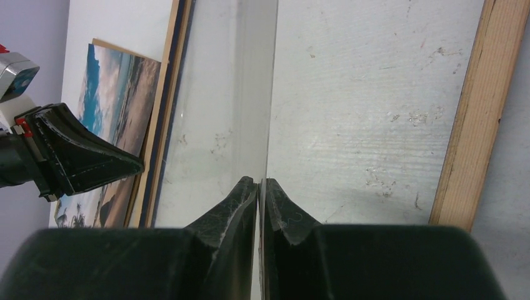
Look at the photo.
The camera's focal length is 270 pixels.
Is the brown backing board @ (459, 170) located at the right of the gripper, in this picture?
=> yes
